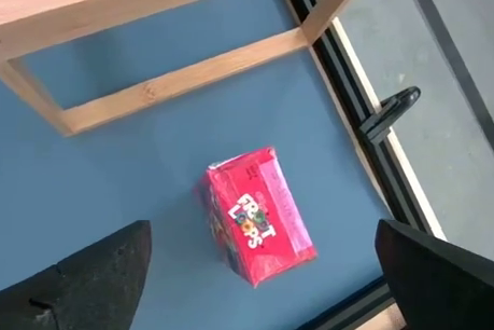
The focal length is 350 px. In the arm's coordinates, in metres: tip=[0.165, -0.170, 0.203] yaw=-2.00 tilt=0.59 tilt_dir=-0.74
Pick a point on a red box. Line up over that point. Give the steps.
Red box: pixel (256, 223)
Spot straight below the gripper: (201, 248)
Error right in the picture ≈ 0.019 m
Error up in the picture ≈ 0.013 m
Picture right, in the arm's axes = (cos(yaw), sin(yaw)) = (cos(-2.00), sin(-2.00)) = (-0.416, -0.909)
Picture up, in the arm's axes = (-sin(yaw), cos(yaw)) = (0.909, -0.416)
Move = error right × picture right + error up × picture up = 0.019 × (-0.416, -0.909) + 0.013 × (0.909, -0.416) = (0.004, -0.023) m
Goal = tip + move = (0.165, -0.170) + (0.004, -0.023) = (0.169, -0.193) m
Distance to move = √(0.004² + (-0.023)²) = 0.023 m
Lined up before moving (within 0.02 m)? 0.023 ≥ 0.02, so no
